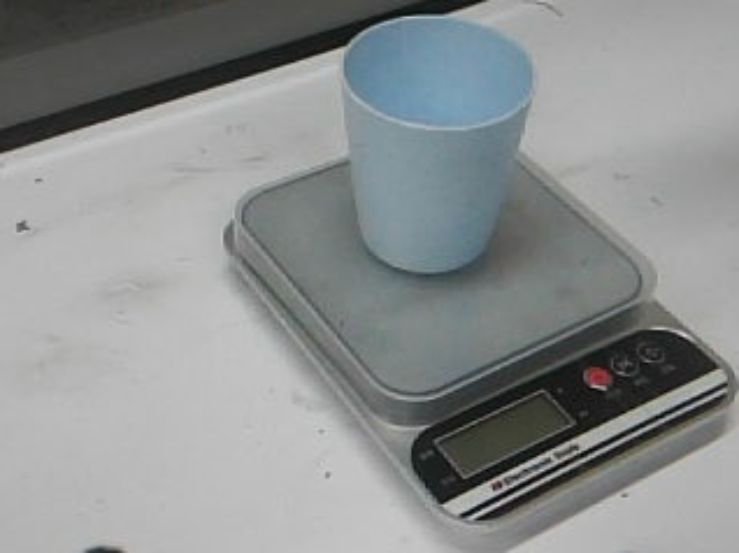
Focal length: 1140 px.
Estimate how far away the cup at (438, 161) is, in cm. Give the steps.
True size ≈ 10.1 cm
Edge pixels: (438, 17), (438, 273)
Size in pixels = 273 − 17 = 256 px
Distance = focal length × true size / size in pixels = 1140 × 10.1 / 256 = 45.0 cm
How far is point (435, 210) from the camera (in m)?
0.44
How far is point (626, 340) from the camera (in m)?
0.48
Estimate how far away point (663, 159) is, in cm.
60.4
